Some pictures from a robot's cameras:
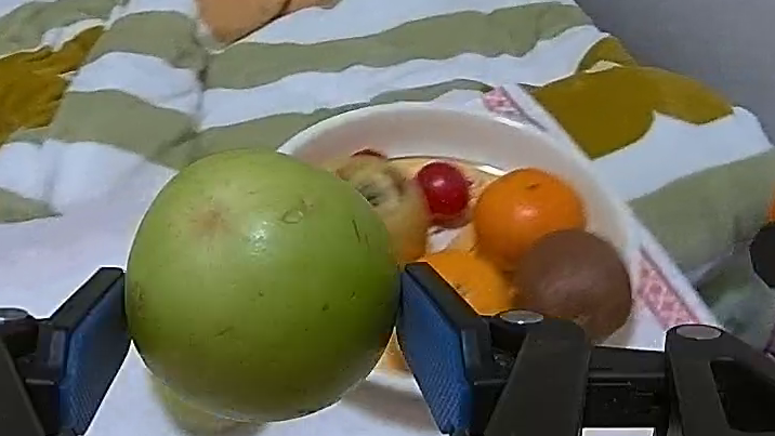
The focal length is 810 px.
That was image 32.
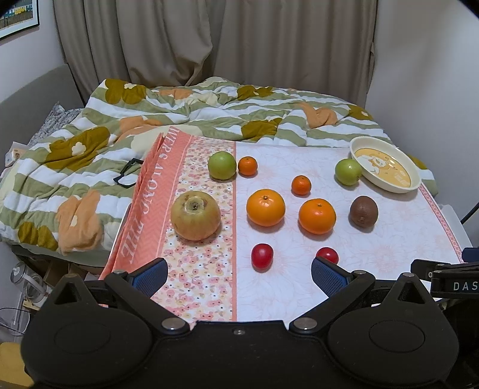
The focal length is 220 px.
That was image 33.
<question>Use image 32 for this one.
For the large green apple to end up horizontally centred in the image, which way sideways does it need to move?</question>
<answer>Right</answer>
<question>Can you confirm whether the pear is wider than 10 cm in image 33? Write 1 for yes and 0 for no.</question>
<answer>0</answer>
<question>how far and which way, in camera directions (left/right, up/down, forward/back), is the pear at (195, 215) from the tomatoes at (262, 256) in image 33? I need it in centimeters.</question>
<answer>Left: 9 cm; up: 5 cm; forward: 0 cm</answer>
